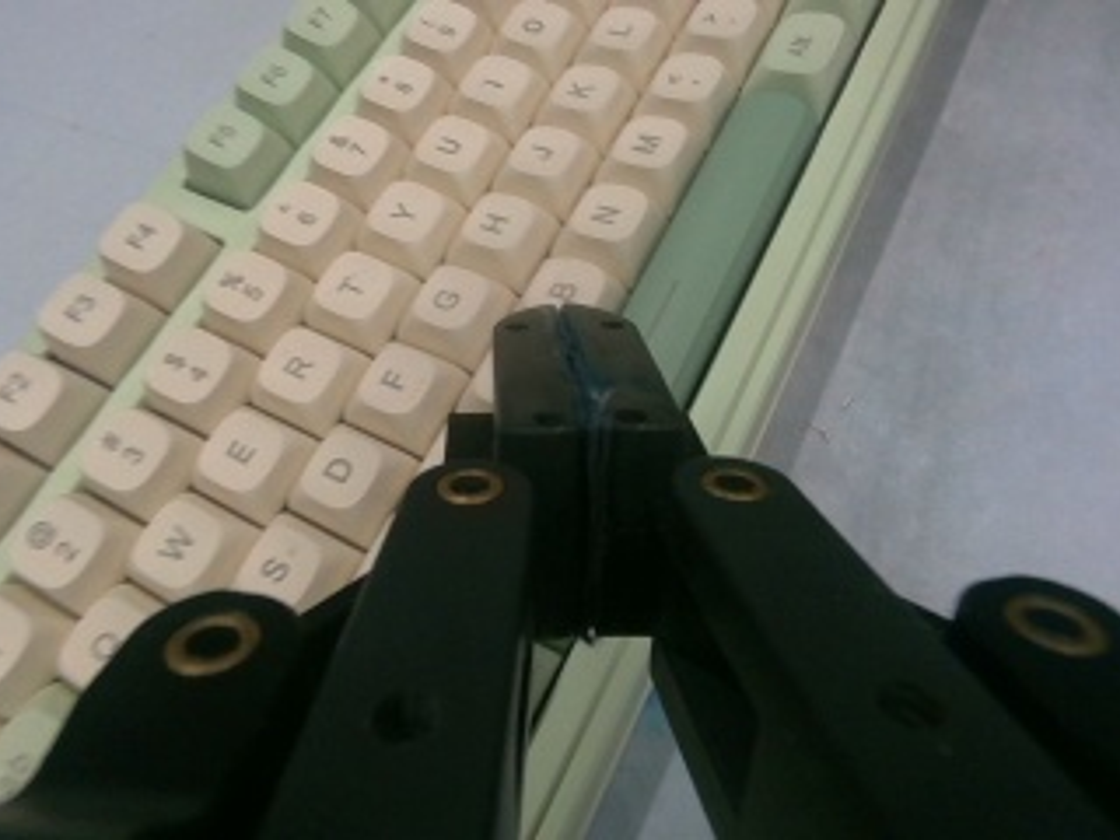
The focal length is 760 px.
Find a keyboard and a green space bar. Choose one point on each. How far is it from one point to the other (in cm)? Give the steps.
Keyboard: pixel (460, 162), depth: about 15.6 cm
Green space bar: pixel (712, 246), depth: about 13.8 cm
Gap in the image plane: about 5.2 cm
Depth gap = 15.6 - 13.8 = 1.8 cm
Total distance = sqrt(gap in the image plane^2 + depth gap^2) = sqrt(5.2^2 + 1.8^2) = 5.5 cm
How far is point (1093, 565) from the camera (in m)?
0.13
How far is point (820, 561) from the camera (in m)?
0.07
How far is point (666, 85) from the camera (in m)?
0.16
